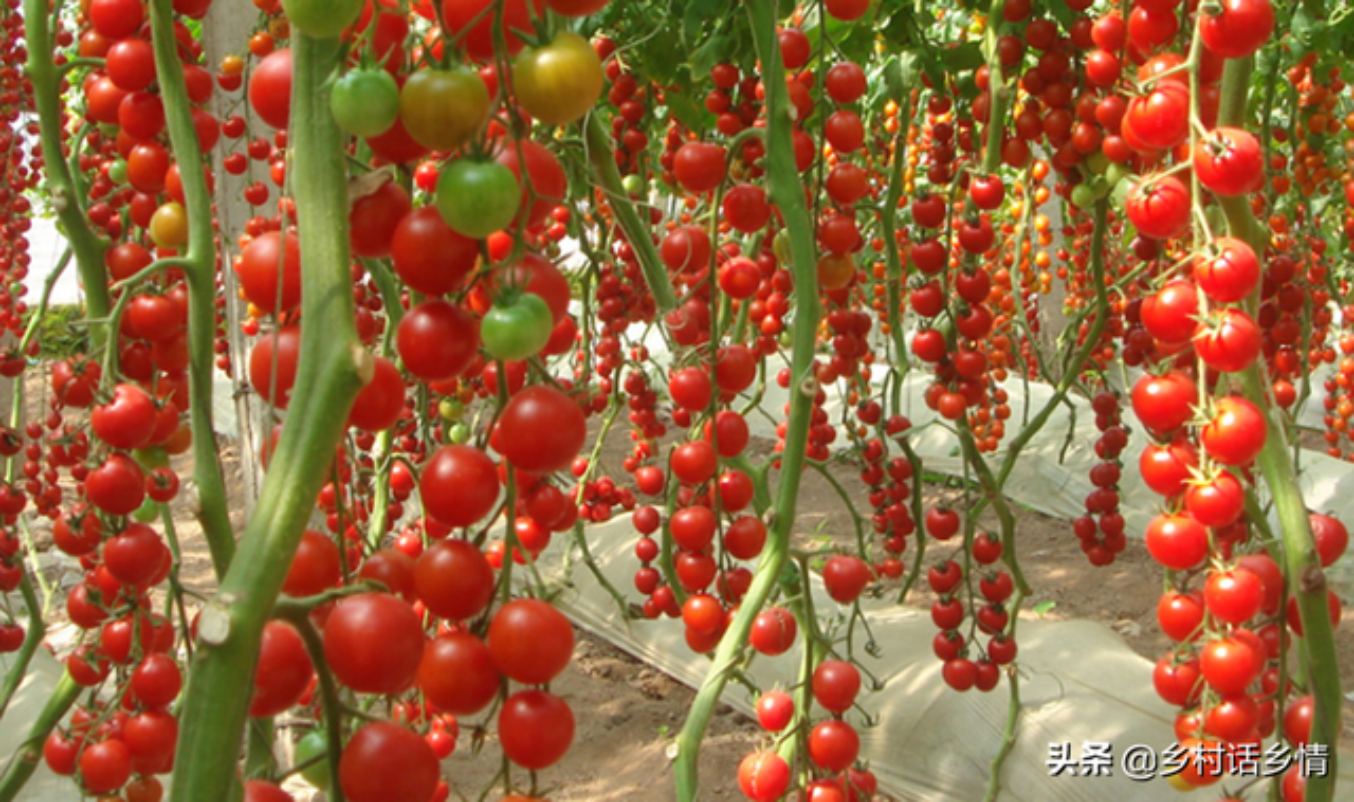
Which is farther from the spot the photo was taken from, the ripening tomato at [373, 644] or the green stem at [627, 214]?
green stem
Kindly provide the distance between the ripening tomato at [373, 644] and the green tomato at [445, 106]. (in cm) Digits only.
14.7
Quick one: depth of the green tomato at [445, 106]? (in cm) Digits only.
42.4
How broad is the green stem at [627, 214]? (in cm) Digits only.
1.1
